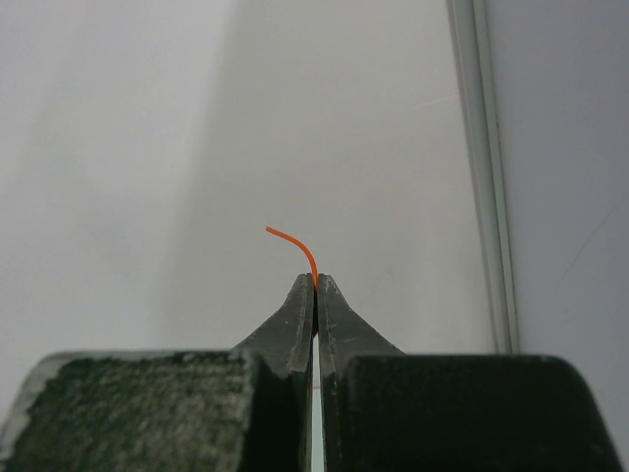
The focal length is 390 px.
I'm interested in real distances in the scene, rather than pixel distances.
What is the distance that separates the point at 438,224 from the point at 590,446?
551 mm

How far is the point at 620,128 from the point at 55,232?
0.725 metres

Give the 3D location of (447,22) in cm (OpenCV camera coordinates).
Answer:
(14.8, -23.7, 43.0)

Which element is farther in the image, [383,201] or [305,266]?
[305,266]

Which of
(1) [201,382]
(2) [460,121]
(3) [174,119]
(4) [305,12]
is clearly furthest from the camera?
(3) [174,119]

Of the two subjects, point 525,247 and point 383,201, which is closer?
point 525,247

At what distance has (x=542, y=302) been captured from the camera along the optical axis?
43.9 centimetres

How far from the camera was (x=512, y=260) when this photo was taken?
534 millimetres

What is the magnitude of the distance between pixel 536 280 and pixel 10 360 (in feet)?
3.180

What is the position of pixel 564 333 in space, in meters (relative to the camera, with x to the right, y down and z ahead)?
(0.254, 0.100, 0.391)

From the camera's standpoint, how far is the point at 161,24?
18.31 inches

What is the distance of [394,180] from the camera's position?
1.743 ft

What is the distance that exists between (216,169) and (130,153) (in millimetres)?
122

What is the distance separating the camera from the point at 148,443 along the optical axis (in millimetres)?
30

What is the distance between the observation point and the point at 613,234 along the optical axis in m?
0.258

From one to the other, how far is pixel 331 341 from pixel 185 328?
681mm

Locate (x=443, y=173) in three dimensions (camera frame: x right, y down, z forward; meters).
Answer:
(0.172, -0.083, 0.520)

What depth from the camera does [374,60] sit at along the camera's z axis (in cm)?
45.9

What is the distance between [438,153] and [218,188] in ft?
1.009

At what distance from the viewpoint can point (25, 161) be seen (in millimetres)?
575

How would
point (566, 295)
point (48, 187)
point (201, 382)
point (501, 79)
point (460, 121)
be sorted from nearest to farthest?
point (201, 382)
point (566, 295)
point (501, 79)
point (460, 121)
point (48, 187)

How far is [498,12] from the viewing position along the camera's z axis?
359 mm
